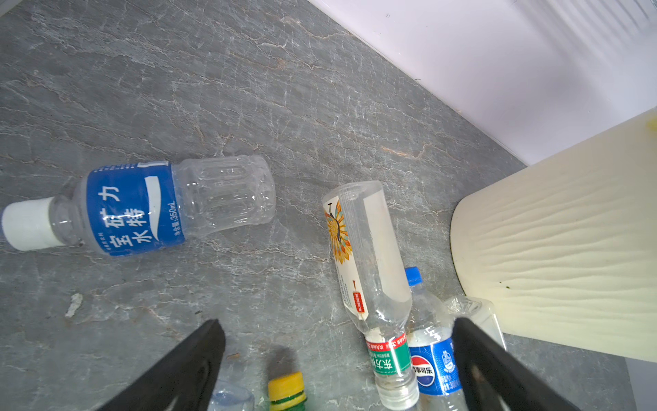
[request] Which object has less sideways clearance from the picture's right border, the white-capped blue-labelled bottle at [138, 207] or the yellow cap at [286, 393]?
1: the yellow cap
2: the white-capped blue-labelled bottle
[reply] 1
[request] If you average the pixel positions of the yellow cap at [286, 393] and the white-capped blue-labelled bottle at [138, 207], is the result to the left or right of the yellow cap at [286, 393]?
1: right
2: left
[reply] 2
[request] Compared with the yellow cap at [286, 393], does the white-capped blue-labelled bottle at [138, 207] have more room between it and the photo's bottom edge?
1: yes
2: no
[reply] 1
